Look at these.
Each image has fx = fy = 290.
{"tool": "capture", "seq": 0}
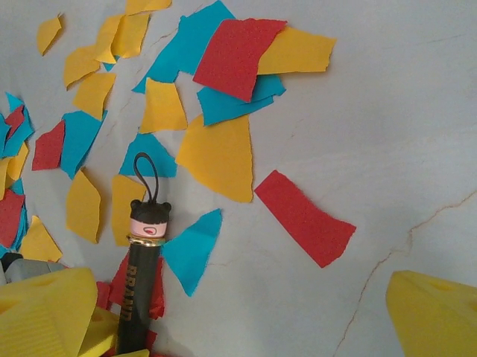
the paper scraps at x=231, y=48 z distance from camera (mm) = 229
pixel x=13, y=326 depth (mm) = 63
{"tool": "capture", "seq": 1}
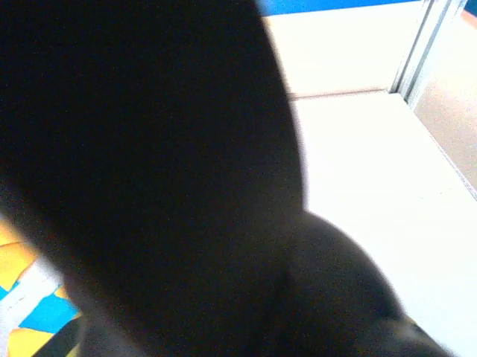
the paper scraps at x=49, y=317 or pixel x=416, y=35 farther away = pixel x=416, y=35
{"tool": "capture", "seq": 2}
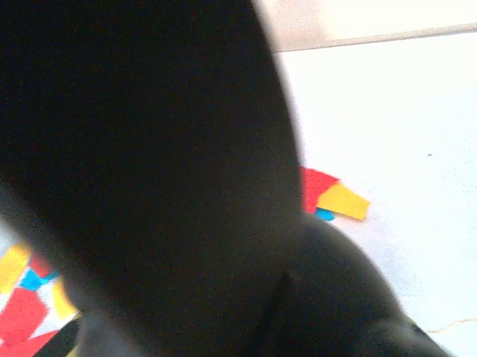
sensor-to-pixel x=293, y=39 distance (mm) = 499
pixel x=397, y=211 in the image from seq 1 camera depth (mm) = 340
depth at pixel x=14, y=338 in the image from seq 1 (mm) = 272
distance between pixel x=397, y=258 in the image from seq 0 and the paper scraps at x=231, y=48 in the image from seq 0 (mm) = 186
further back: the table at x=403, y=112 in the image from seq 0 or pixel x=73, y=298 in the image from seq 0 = table at x=403, y=112 in the image from seq 0
